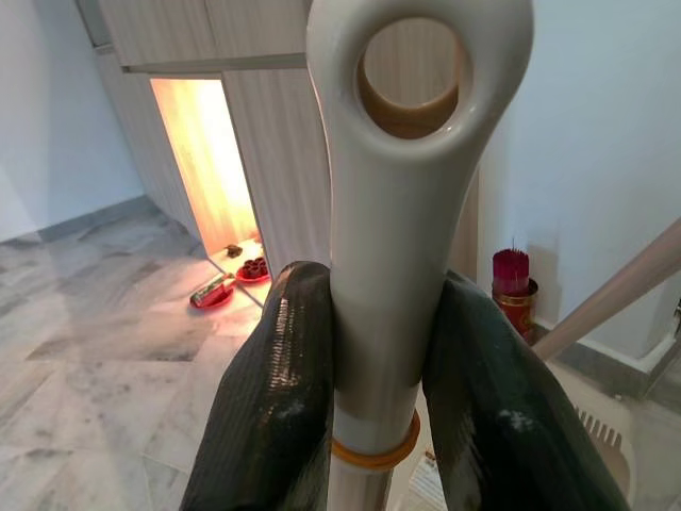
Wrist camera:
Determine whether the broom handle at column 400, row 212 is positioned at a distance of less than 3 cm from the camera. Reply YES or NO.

NO

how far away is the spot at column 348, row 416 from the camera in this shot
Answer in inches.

Somewhere near 3.7 in.

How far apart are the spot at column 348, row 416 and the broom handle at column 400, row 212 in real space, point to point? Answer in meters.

It's about 0.050 m.

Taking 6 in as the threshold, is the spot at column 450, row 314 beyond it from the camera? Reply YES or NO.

NO

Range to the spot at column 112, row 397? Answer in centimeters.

116.5 cm from the camera.

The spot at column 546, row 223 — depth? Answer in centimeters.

95.2 cm or so.

